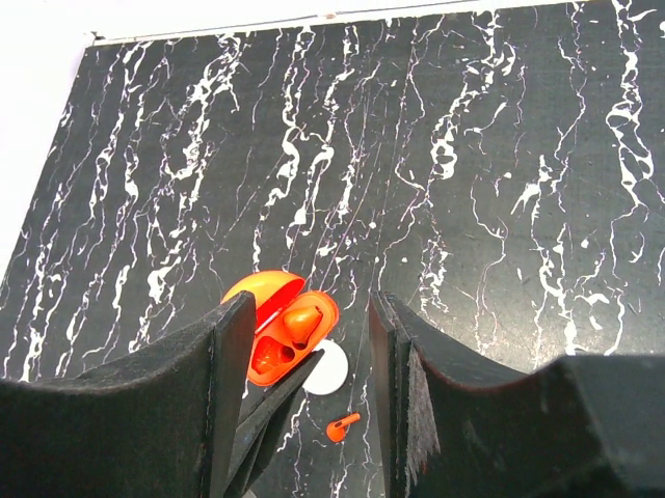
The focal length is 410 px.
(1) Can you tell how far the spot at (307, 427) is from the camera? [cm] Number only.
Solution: 37.8
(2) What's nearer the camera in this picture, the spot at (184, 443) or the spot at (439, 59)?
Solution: spot at (184, 443)
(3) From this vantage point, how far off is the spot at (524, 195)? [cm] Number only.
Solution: 37.5
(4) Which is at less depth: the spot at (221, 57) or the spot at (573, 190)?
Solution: spot at (573, 190)
